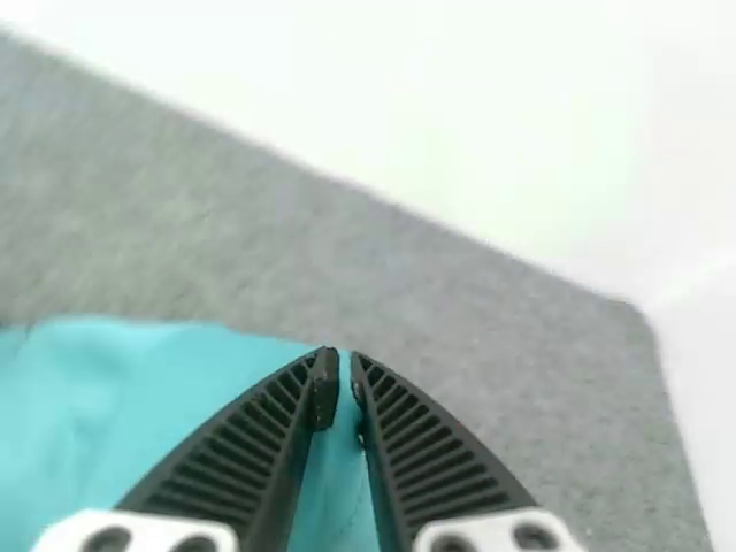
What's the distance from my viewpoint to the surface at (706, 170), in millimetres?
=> 499 mm
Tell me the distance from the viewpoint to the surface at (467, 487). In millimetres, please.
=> 87 mm
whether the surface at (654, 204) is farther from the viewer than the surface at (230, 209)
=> yep
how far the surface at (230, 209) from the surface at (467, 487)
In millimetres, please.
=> 396 mm
